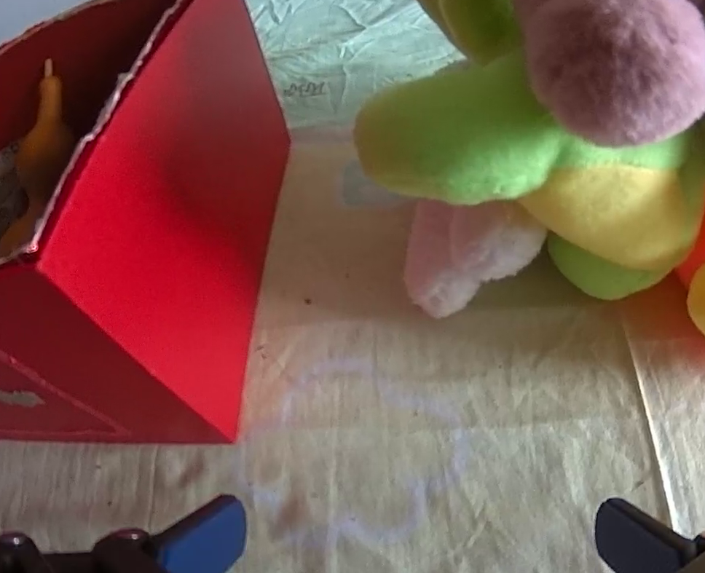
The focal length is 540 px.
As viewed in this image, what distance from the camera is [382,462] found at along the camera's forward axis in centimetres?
20.2

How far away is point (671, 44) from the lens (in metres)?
0.082

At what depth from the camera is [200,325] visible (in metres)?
0.203

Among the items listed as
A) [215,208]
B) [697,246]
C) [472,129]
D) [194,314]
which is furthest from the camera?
[215,208]

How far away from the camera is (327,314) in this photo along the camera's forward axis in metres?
0.249

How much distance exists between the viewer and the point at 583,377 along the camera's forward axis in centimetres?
20.3

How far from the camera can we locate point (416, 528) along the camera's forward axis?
0.604 ft

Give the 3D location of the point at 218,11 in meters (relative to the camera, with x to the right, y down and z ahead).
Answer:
(-0.063, -0.125, 0.218)

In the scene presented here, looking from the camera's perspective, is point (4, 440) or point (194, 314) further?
point (4, 440)

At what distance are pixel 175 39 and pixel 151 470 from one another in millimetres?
179

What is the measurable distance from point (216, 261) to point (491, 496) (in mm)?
143

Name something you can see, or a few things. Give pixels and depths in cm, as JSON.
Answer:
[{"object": "orange gourd-shaped toy", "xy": [46, 134], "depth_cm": 25.5}]

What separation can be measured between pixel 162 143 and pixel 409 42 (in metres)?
0.258

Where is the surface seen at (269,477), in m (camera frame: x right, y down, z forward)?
(-0.035, 0.076, 0.208)

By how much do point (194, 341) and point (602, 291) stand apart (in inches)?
6.30

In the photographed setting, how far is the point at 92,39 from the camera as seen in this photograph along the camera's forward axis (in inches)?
10.15

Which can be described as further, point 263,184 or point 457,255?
point 263,184

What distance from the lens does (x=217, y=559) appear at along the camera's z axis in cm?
11.2
